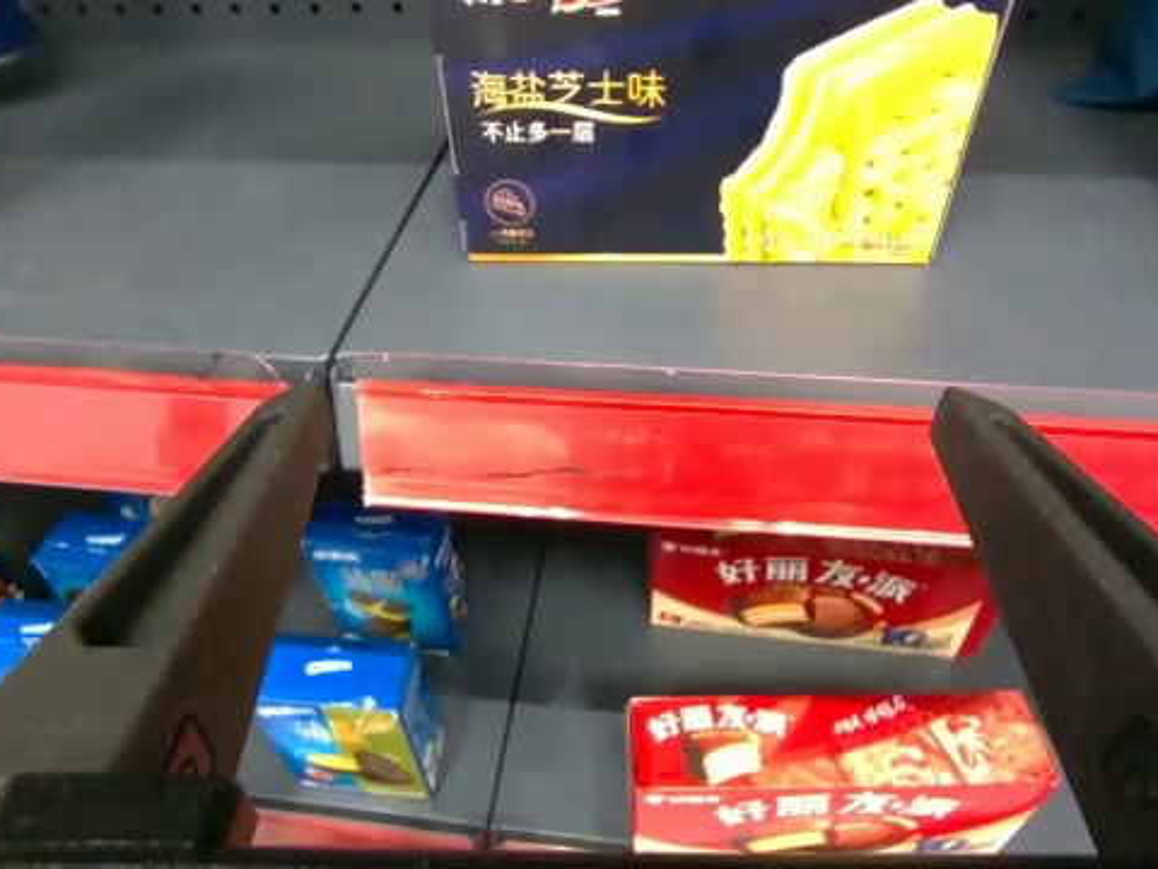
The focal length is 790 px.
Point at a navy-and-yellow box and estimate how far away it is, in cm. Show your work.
Position in the image: (688, 131)
Opposite edges: (449, 131), (968, 131)
Size in pixels = 968 - 449 = 519 px
Physical size ≈ 18.6 cm
Distance from the camera = focal length * physical size / size in pixels = 790 * 18.6 / 519 = 28.3 cm
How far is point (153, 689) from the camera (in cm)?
7.0
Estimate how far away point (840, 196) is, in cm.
29.8
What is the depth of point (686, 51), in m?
0.258
